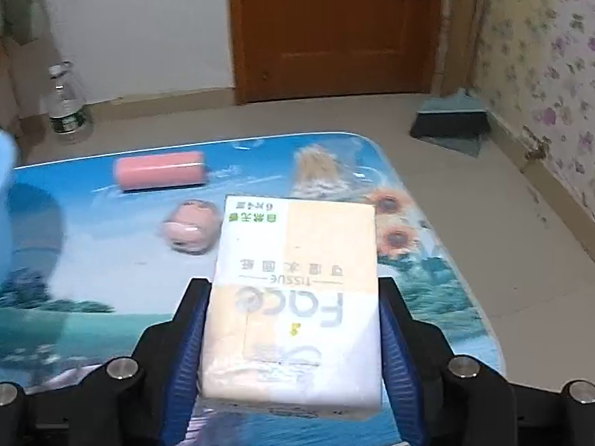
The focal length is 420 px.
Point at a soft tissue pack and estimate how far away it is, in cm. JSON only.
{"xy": [297, 304], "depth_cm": 10.4}
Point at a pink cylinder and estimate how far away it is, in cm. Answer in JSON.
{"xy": [160, 171], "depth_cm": 38.9}
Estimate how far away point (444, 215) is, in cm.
118.0
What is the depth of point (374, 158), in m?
0.45
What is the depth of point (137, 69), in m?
1.60
